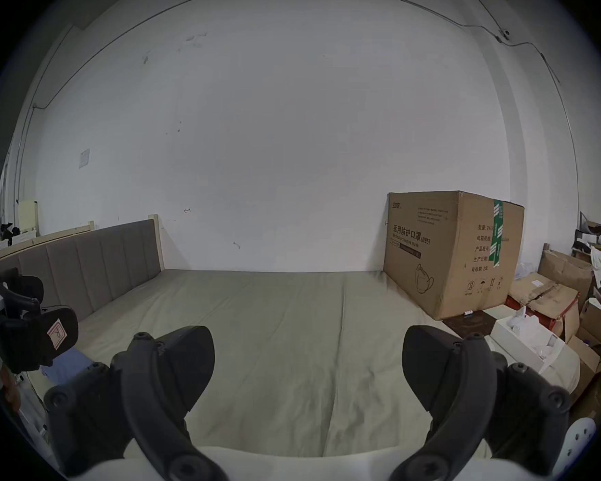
(1) How far does the spot at (193, 190) sit from the spot at (291, 394), in cm? Round it.
Solution: ~118 centimetres
(2) Which has the larger distance to the camera, the spot at (193, 190) or the spot at (221, 344)?
Solution: It would be the spot at (193, 190).
(3) Is the spot at (163, 243) less than 200 centimetres from the camera? True or false?
Solution: true
(4) Is the distance from the camera to the spot at (290, 264) greater than the distance to the spot at (413, 360)? True or false?
Solution: true
